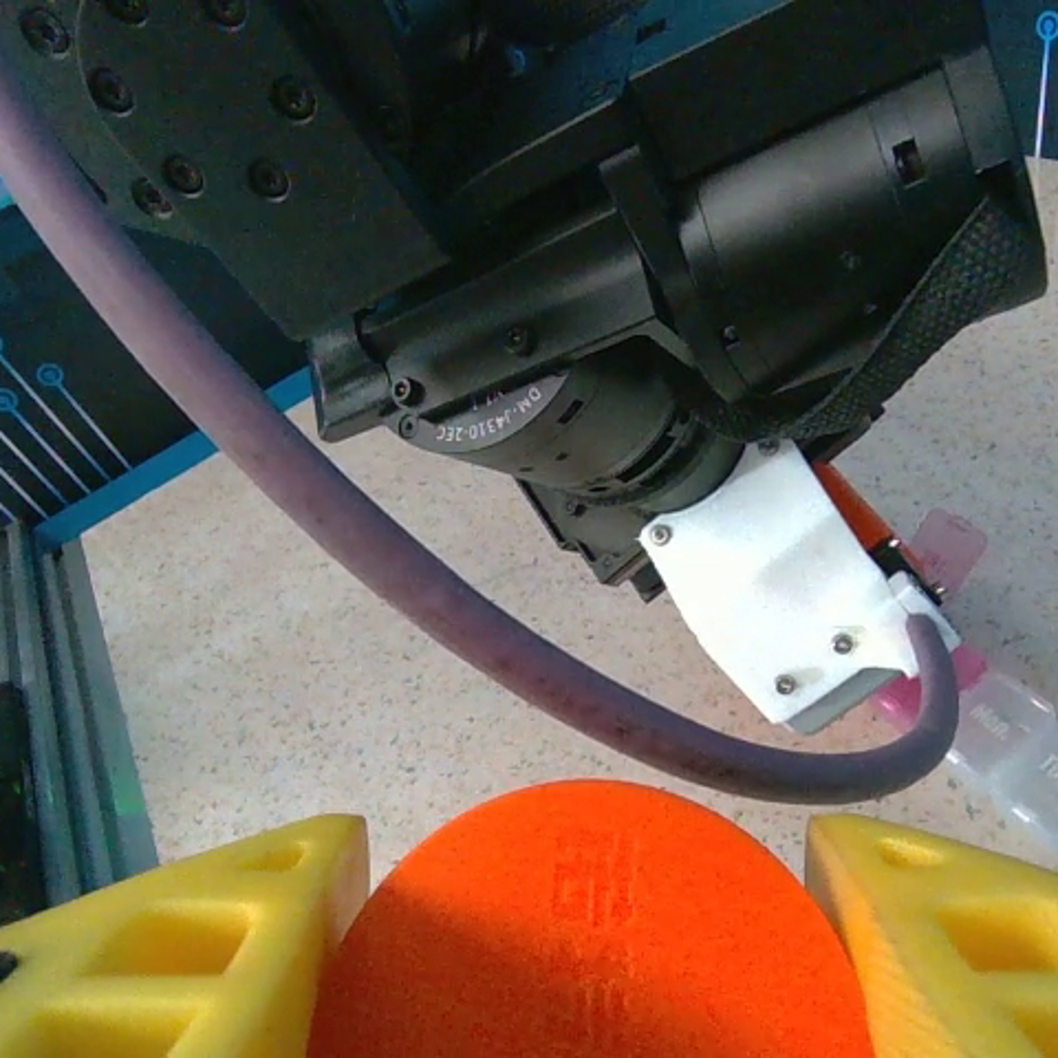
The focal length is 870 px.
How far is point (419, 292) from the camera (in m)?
0.16
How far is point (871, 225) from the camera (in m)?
0.14
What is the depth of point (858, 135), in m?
0.13
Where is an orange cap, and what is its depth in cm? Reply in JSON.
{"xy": [583, 920], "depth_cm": 7.6}
